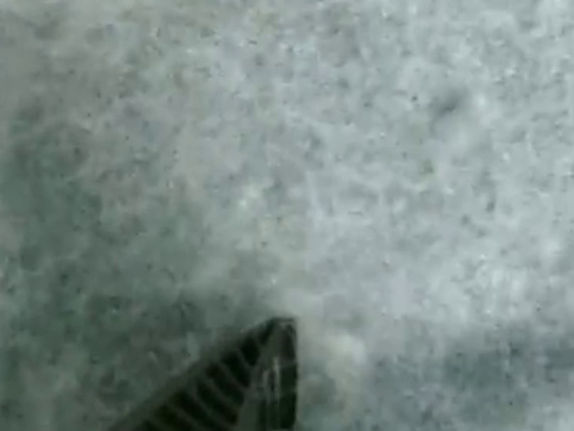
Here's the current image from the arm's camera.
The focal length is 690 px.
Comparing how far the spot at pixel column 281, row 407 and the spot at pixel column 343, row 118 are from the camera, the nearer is the spot at pixel column 281, row 407.
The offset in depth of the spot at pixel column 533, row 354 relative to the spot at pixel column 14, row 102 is -34mm.
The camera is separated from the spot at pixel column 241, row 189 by 158mm.
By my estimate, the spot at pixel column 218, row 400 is 104mm from the camera.
